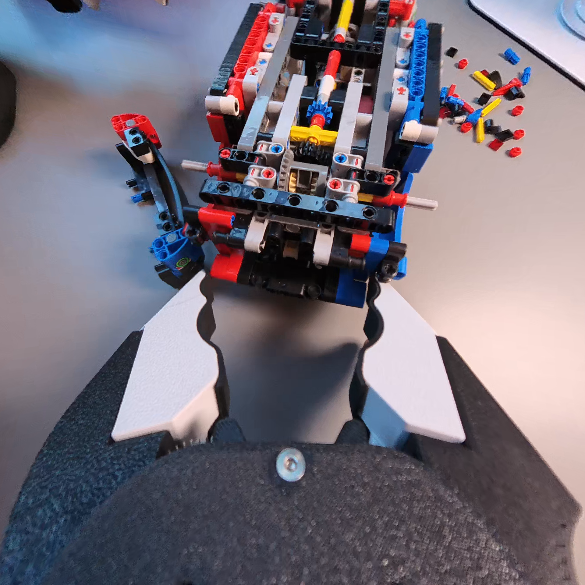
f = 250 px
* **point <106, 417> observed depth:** 6.1 centimeters.
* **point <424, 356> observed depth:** 7.9 centimeters.
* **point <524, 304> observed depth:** 16.6 centimeters.
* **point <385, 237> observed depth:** 13.0 centimeters.
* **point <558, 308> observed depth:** 16.4 centimeters.
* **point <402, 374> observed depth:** 7.3 centimeters.
